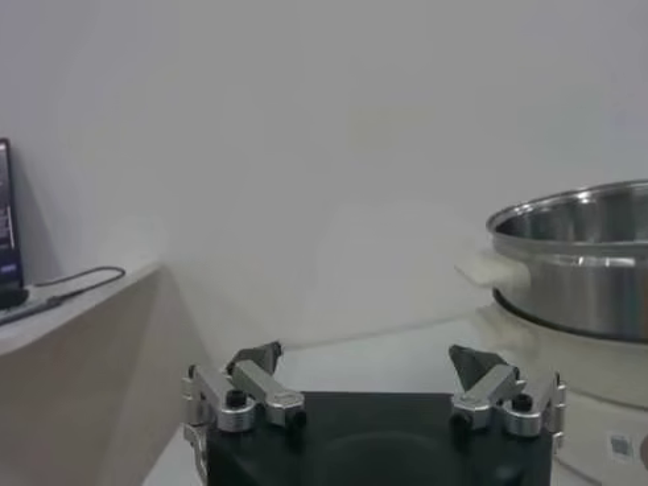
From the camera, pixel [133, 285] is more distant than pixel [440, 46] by 137mm.
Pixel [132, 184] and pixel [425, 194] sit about 512mm from each other.
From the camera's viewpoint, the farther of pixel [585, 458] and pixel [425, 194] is pixel [425, 194].
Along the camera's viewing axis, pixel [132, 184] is 784mm out.
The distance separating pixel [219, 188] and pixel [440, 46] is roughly 434mm.
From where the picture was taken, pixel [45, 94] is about 775mm away.
